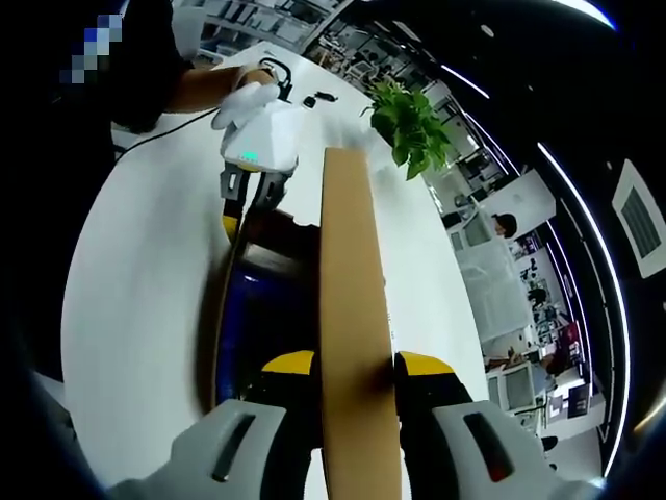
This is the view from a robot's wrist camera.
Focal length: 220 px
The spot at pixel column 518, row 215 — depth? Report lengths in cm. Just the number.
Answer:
402
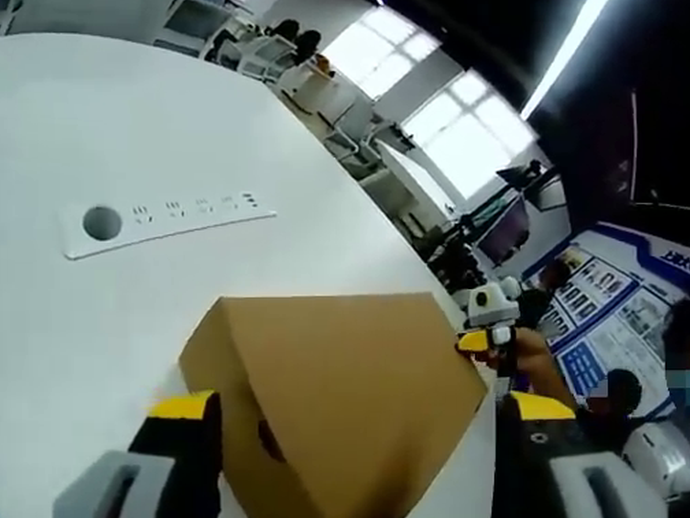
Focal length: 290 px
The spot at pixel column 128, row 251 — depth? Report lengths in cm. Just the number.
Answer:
19
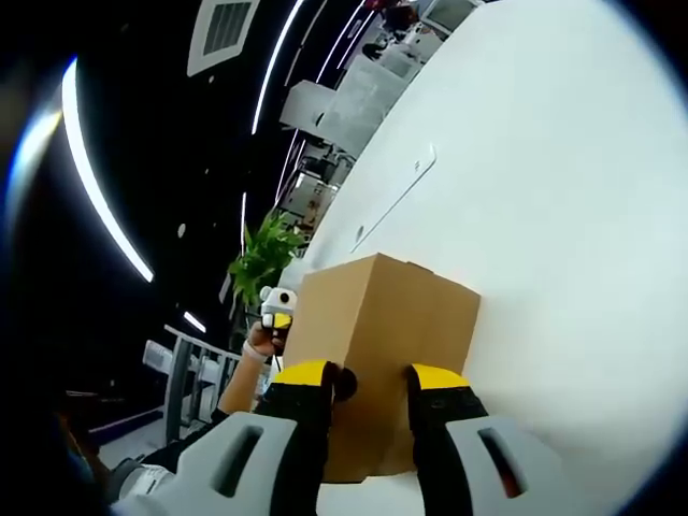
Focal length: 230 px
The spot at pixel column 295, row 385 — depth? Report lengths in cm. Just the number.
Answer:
8
